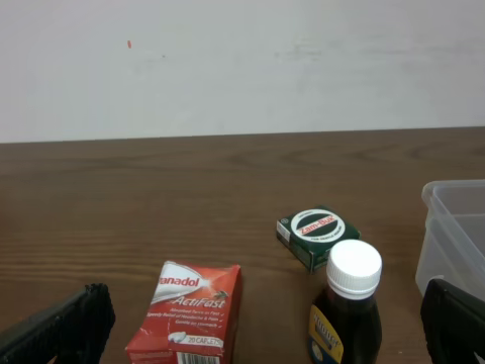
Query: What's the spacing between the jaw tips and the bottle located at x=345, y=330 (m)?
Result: ~0.128 meters
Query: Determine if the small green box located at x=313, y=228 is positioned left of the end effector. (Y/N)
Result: N
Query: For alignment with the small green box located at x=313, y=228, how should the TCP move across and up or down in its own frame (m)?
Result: 0.057 meters to the right, 0.122 meters down
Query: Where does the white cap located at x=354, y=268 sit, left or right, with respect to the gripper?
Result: right
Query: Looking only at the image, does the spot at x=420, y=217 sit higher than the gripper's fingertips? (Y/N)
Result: Y
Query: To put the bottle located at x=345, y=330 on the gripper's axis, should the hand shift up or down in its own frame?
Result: down
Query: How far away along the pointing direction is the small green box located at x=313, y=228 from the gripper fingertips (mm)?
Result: ~218 millimeters
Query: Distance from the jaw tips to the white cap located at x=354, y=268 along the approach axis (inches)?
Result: ~2.8 inches
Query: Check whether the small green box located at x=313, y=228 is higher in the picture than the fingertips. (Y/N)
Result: Y
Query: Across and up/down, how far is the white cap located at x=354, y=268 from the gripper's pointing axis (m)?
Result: 0.053 meters to the right, 0.050 meters down
